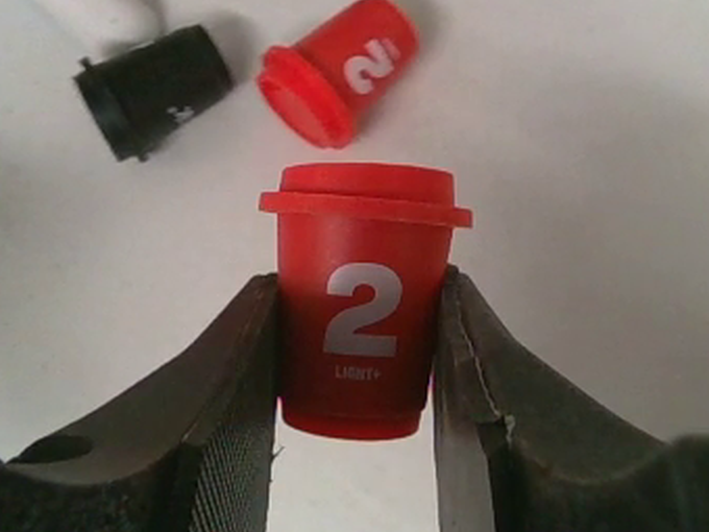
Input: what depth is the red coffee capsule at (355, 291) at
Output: It's 5.0 inches away.
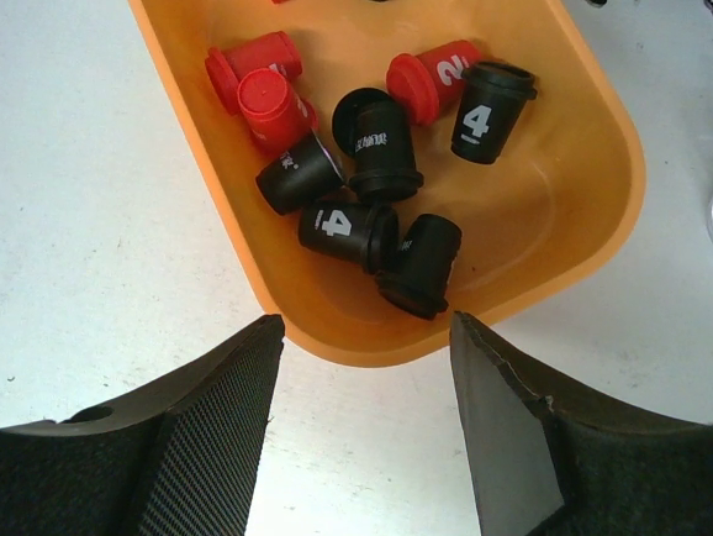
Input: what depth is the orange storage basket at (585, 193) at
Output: It's 8.6 inches away.
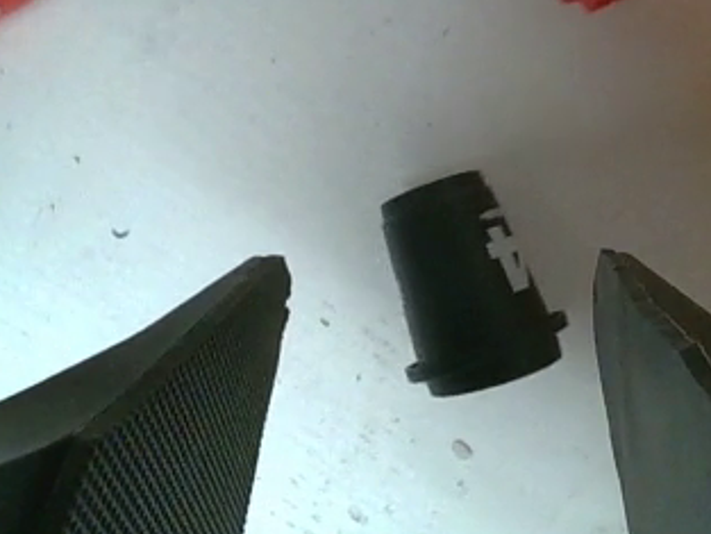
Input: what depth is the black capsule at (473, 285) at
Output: It's 7.1 inches away.
